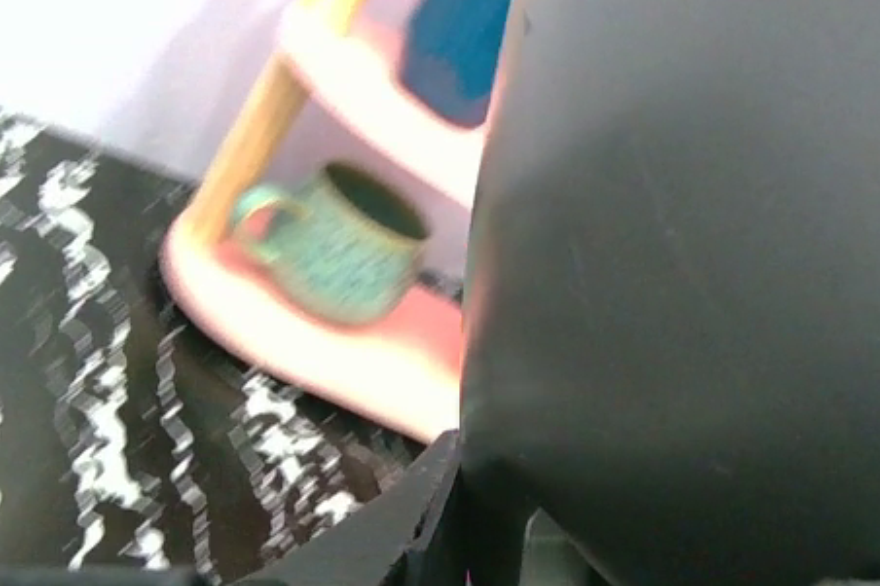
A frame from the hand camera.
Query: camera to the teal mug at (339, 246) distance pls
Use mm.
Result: ~485 mm
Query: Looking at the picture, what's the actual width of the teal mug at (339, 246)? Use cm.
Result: ~10.1 cm
